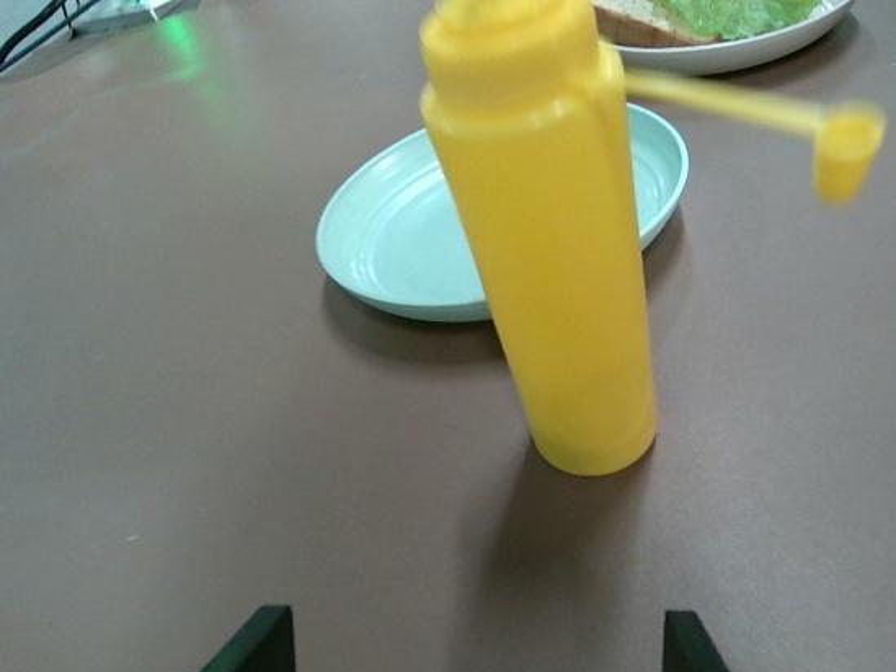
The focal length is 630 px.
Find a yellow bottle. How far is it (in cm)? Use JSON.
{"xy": [524, 105], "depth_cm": 12.6}
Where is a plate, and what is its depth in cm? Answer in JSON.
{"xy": [389, 235], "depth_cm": 35.4}
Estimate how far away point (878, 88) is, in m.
0.370
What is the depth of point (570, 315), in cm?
16.6
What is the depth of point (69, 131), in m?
0.639
